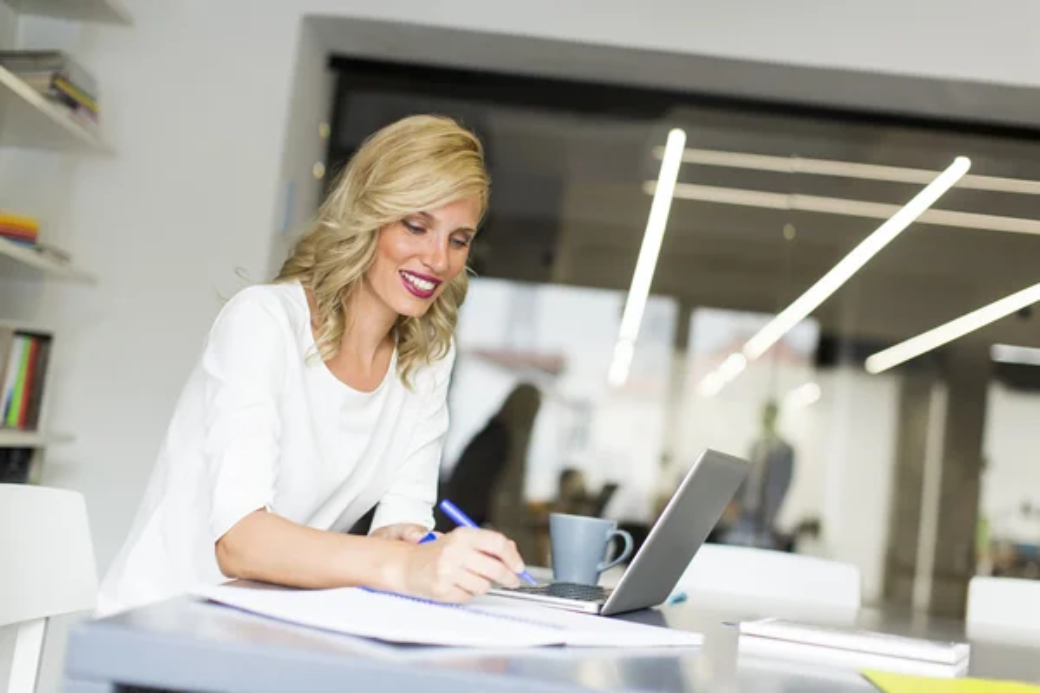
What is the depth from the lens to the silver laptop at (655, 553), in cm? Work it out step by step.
Edge pixels: (534, 600), (746, 460)
Real size across the view ≈ 30.3 cm
Size in the image = √((746 - 534)² + (600 - 460)²) = 254 px
Focal length ≈ 1260 px
Distance from the camera = focal length × real size / size in the image = 1260 × 30.3 / 254 = 150.3 cm
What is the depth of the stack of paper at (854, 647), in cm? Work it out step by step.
Edge pixels: (739, 633), (968, 663)
Real size across the view ≈ 23.3 cm
Size in the image = √((968 - 739)² + (663 - 633)²) = 231 px
Distance from the camera = focal length × real size / size in the image = 1260 × 23.3 / 231 = 127.1 cm
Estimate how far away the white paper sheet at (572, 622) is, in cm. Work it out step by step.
Edge pixels: (475, 603), (697, 646)
Real size across the view ≈ 22.5 cm
Size in the image = √((697 - 475)² + (646 - 603)²) = 226 px
Distance from the camera = focal length × real size / size in the image = 1260 × 22.5 / 226 = 125.4 cm
